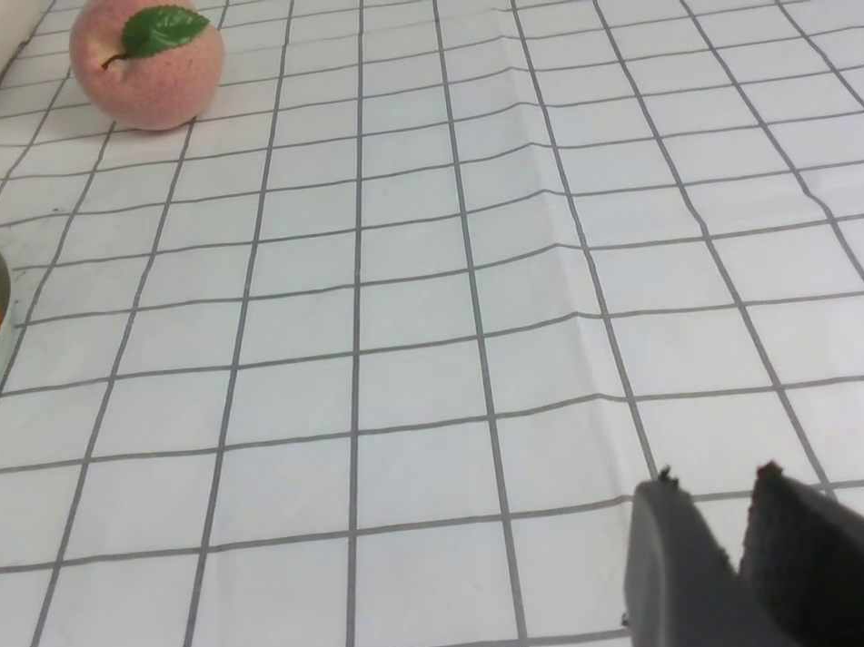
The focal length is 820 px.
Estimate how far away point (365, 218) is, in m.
0.375
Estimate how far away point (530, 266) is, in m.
0.334
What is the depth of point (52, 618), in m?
0.255
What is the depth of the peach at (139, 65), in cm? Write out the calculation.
Physical size ≈ 7.6 cm
Edge pixels: (72, 65), (223, 65)
Size in pixels = 223 - 72 = 151 px
Depth = focal length × physical size / size in pixels = 820 × 7.6 / 151 = 41.3 cm
